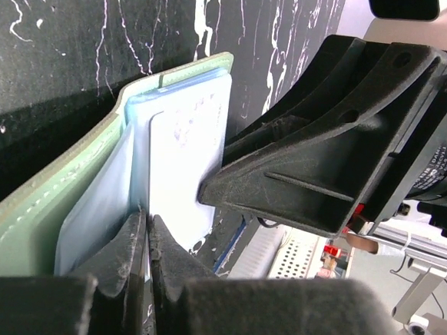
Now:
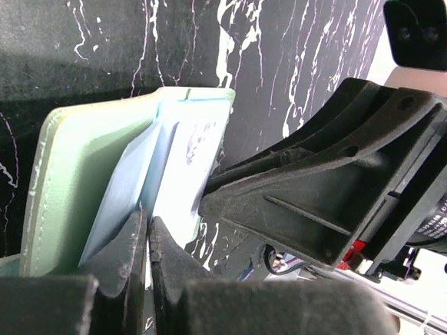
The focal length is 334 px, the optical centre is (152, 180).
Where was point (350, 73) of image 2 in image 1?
[329, 4]
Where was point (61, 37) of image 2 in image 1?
out of view
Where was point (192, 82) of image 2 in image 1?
[168, 46]
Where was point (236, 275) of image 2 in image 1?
[229, 236]
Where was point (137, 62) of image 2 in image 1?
[98, 33]
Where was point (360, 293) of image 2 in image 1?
on the gripper
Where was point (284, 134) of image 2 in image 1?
[269, 87]
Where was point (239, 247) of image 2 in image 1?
[231, 209]
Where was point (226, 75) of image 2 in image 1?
[206, 30]
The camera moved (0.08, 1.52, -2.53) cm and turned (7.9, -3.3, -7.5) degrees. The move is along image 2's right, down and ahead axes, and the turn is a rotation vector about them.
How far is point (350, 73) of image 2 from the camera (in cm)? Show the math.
Same point in image 1: (329, 4)
Lens distortion: small
With the camera's turn undone = (329, 4) rotated by (-7.9, 3.3, 7.5) degrees = (362, 79)
Disparity in x = 362 − 350 = 12 px
Pixels from centre = 362 − 152 = 210 px
Depth = (focal length × move right − pixels from centre × move ahead) ÷ disparity = (334 × 0.08 − 210 × (-2.53)) ÷ 12 = (26.72 − (-531.3)) ÷ 12 = 558.02 ÷ 12 = 46.5 cm
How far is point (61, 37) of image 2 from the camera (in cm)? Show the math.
Same point in image 1: out of view, so can't triangulate
Estimated depth ≈ 10.7 cm
